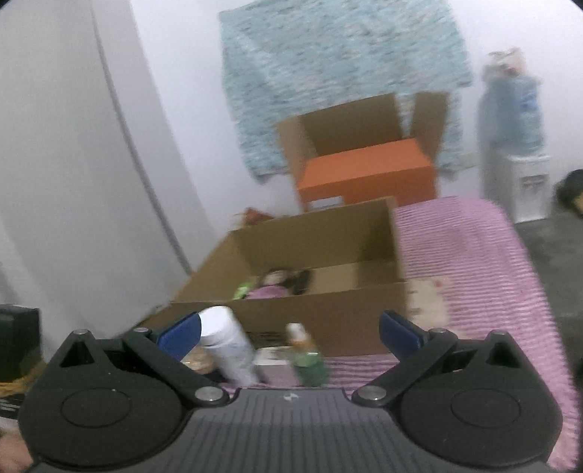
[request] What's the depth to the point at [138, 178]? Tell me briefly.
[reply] The point at [138, 178] is at a depth of 4.0 ft.
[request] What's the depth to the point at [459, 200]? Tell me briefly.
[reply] The point at [459, 200] is at a depth of 1.8 ft.
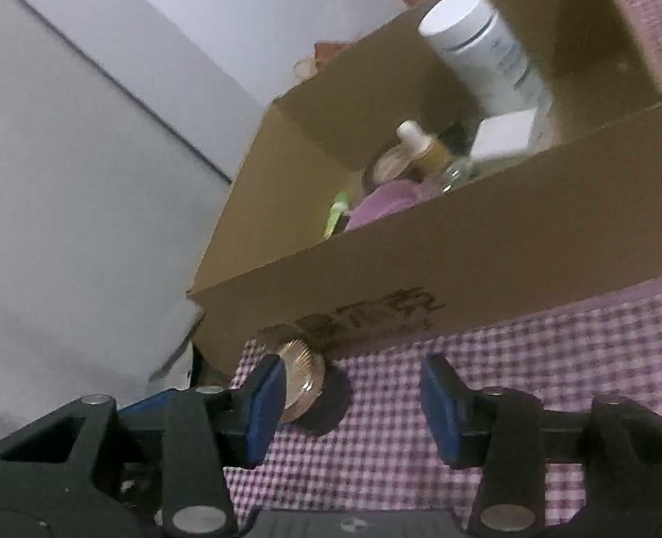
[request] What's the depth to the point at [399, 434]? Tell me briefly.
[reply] The point at [399, 434] is at a depth of 1.0 ft.
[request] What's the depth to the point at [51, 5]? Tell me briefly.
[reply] The point at [51, 5] is at a depth of 3.3 ft.
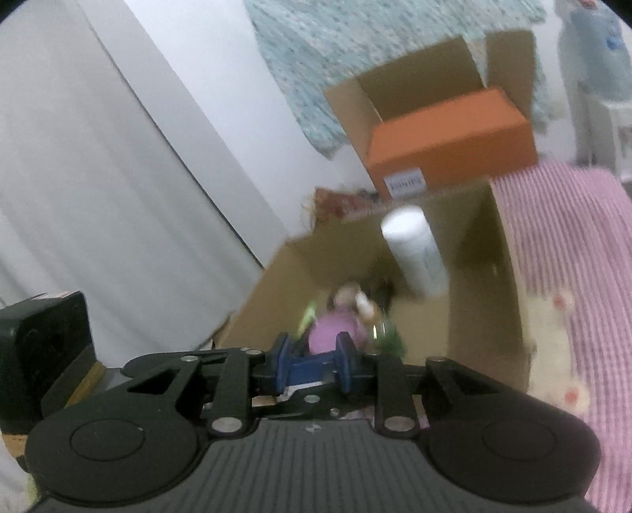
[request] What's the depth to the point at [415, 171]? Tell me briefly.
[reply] The point at [415, 171] is at a depth of 2.1 ft.
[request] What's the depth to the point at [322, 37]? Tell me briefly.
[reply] The point at [322, 37] is at a depth of 3.4 ft.
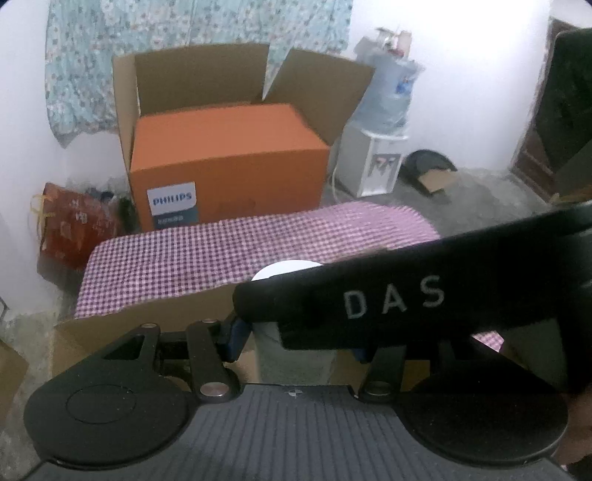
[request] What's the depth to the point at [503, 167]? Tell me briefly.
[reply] The point at [503, 167] is at a depth of 7.1 ft.
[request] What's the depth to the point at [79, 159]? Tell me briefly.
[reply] The point at [79, 159] is at a depth of 3.0 ft.
